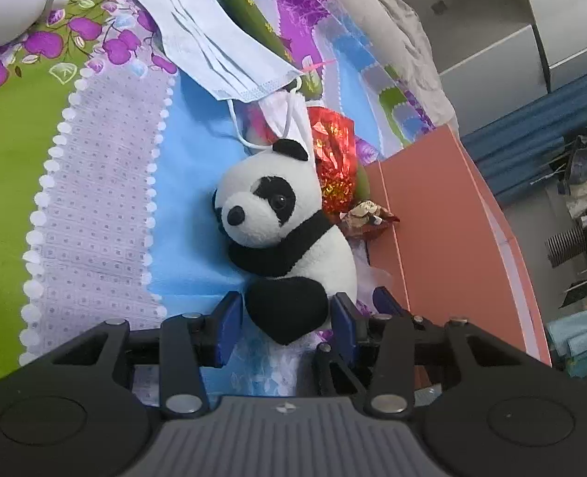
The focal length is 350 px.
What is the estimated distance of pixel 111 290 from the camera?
0.446 ft

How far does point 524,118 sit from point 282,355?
264.4 centimetres

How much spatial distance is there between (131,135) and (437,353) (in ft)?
0.585

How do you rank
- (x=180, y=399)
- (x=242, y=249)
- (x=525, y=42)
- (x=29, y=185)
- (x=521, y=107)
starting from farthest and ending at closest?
(x=521, y=107) → (x=525, y=42) → (x=242, y=249) → (x=29, y=185) → (x=180, y=399)

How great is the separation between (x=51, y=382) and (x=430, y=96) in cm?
91.7

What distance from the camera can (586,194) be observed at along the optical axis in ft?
4.317

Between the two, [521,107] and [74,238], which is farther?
[521,107]

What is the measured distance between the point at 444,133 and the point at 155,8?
29.4 centimetres

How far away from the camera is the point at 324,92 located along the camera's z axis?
1.321 ft

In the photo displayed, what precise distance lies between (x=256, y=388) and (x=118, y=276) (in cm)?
9.2

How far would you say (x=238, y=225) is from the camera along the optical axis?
164 mm

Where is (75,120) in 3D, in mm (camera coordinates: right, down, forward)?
(-114, -60, 148)

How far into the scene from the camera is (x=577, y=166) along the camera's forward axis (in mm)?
1163

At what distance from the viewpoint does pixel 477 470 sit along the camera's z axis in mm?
40

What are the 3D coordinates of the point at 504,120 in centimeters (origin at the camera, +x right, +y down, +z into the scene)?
(154.0, -83.7, 208.4)

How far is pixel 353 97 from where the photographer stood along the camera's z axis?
1.508ft

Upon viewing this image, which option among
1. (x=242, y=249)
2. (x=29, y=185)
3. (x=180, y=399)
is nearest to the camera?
(x=180, y=399)

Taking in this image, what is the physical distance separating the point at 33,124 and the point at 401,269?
29.7cm

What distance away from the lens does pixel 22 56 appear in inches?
5.13

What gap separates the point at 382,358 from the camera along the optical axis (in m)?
0.078

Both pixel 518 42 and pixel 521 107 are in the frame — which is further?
pixel 521 107

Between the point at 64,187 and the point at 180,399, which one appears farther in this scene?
the point at 64,187

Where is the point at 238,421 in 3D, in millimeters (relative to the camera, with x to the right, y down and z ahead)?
(-10, 33, 56)
